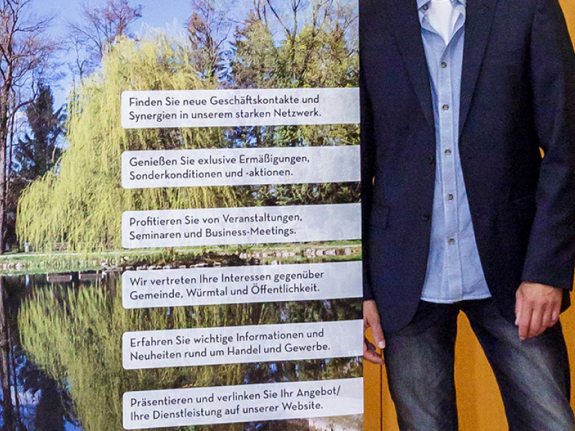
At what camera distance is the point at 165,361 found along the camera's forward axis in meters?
2.44

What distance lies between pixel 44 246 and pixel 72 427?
45cm

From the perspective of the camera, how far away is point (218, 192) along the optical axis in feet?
8.09

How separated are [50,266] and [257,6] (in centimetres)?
83

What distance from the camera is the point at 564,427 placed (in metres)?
2.42

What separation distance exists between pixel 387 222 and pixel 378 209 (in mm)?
44

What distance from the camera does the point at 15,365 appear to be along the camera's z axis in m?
2.35

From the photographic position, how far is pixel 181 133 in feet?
7.99

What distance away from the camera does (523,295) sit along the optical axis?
2400mm

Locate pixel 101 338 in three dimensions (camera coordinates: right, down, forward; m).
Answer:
(-0.46, 0.30, 2.39)

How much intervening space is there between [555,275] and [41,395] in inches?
50.6

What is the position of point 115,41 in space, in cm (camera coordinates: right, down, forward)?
(-43, -43, 238)

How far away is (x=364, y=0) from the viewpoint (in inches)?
102

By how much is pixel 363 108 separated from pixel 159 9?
0.60 metres

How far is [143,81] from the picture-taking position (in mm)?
2398

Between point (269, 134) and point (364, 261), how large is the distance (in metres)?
0.42

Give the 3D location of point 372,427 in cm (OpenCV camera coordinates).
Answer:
(29, 72, 335)

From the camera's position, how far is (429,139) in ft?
8.01
